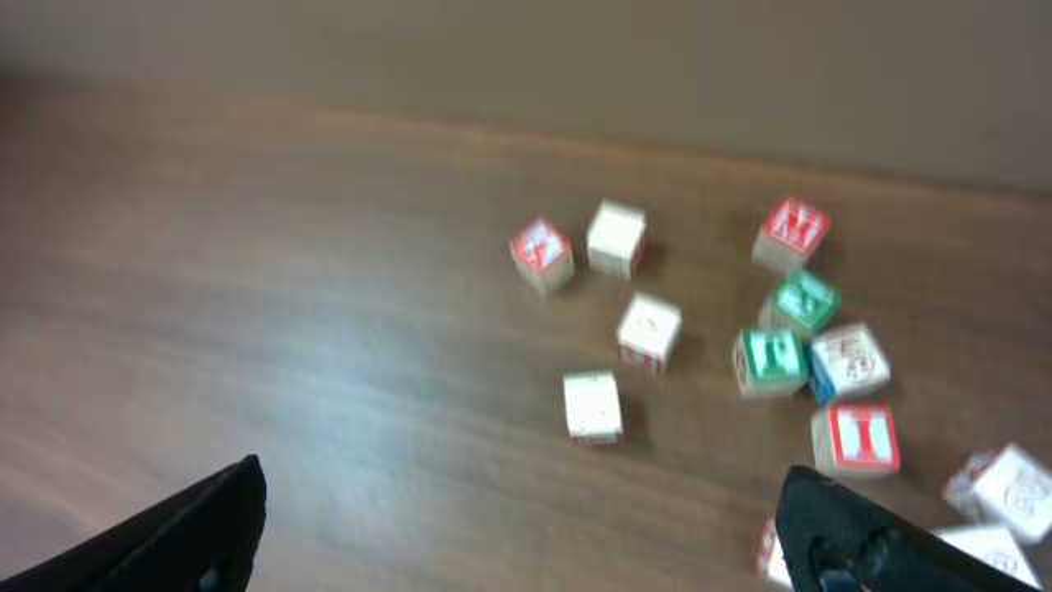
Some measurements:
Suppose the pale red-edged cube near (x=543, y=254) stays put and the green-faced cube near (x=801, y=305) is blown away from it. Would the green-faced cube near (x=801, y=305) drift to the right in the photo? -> yes
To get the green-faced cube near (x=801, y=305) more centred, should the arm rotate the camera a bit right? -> yes
